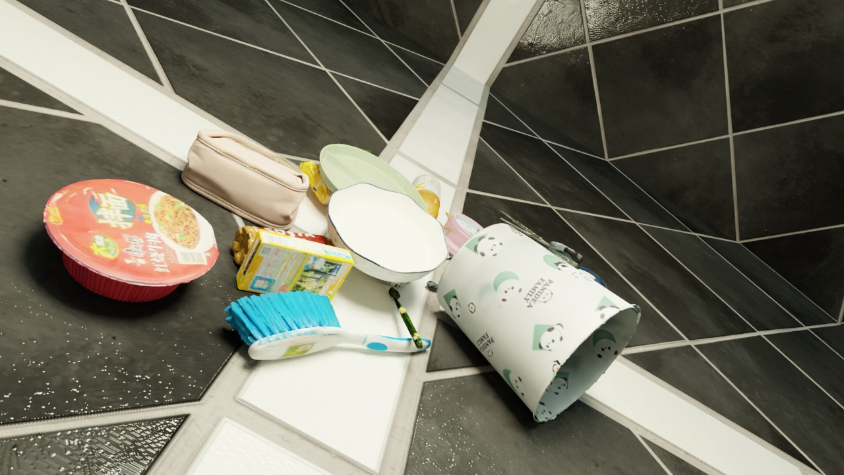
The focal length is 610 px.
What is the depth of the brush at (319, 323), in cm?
82.1
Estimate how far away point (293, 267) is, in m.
0.83
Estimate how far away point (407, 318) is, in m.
0.92
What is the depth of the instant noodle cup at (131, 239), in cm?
72.6
